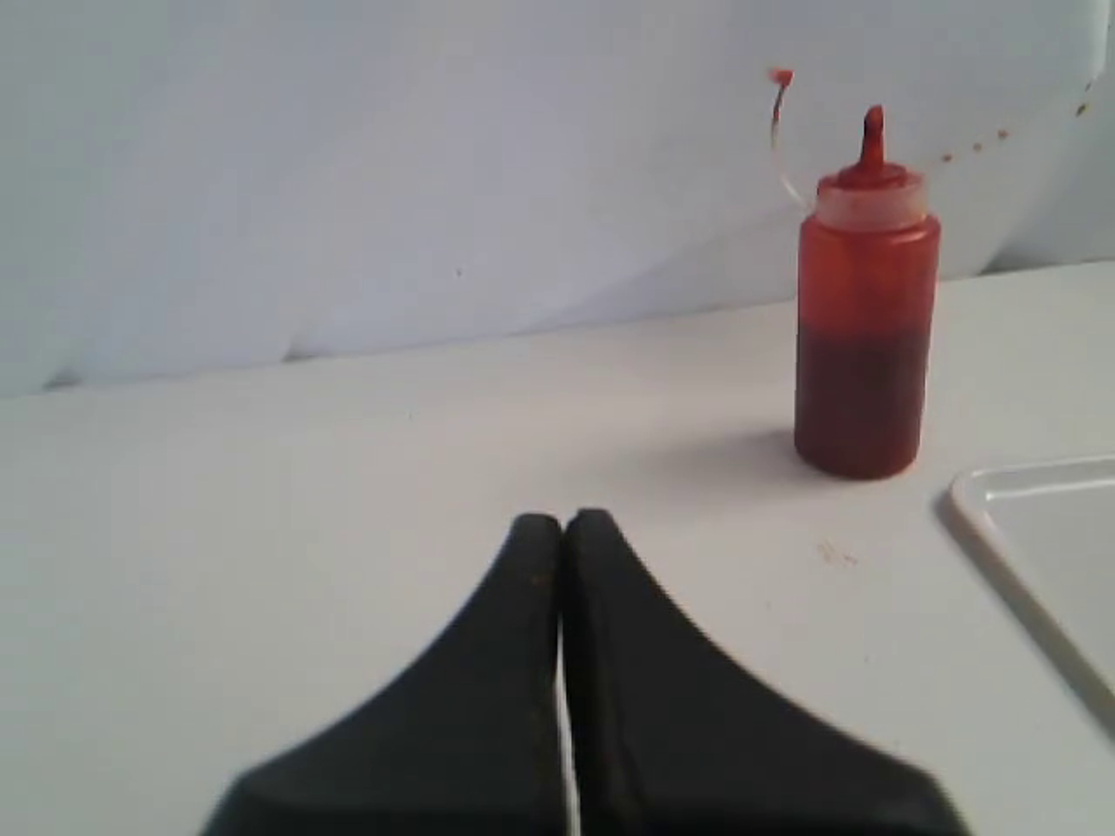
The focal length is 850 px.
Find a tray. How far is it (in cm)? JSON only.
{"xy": [1028, 505], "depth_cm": 45.5}
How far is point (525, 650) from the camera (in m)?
0.082
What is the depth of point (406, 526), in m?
0.491
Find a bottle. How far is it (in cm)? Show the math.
Pixel: (866, 321)
Edges: (853, 477), (878, 107)
Size in the image = sqrt((878 - 853)^2 + (477 - 107)^2) = 371 px
Actual size: about 20.1 cm
Distance from the camera = focal length * actual size / size in the image = 850 * 20.1 / 371 = 46.1 cm
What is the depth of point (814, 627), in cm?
39.5
